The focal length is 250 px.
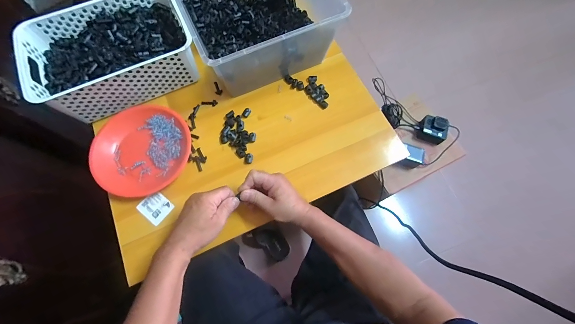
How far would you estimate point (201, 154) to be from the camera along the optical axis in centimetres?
51.4

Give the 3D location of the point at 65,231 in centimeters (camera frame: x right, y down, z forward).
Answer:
(-47.7, 14.9, 53.0)

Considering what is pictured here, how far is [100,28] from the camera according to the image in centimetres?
52.1

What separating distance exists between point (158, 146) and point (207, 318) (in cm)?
35.0

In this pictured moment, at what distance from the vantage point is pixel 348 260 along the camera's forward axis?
407mm

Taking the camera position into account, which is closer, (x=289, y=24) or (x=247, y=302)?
(x=247, y=302)

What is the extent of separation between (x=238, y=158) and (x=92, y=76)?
1.083 feet

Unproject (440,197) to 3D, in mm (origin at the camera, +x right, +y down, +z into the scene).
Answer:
(1054, 244, 1704)

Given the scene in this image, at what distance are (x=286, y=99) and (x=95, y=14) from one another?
0.45 metres

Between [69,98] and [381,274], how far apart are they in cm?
62.8

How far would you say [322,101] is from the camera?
556mm

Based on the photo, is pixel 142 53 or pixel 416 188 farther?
pixel 416 188

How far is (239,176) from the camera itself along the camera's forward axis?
509mm

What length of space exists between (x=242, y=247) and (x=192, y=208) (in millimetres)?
572

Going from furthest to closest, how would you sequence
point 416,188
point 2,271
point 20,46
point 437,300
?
point 416,188
point 20,46
point 2,271
point 437,300

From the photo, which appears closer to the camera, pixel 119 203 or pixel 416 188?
pixel 119 203

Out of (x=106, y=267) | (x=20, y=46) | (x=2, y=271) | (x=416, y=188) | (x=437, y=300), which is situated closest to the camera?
(x=437, y=300)

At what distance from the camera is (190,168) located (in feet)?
1.66

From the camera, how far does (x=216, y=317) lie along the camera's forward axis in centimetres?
46.6

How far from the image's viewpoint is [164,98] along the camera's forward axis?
0.56m

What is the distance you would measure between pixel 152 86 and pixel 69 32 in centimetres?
21.8

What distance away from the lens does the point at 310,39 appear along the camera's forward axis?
558 mm

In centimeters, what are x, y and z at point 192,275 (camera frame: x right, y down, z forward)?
(-18.2, 21.8, 47.4)
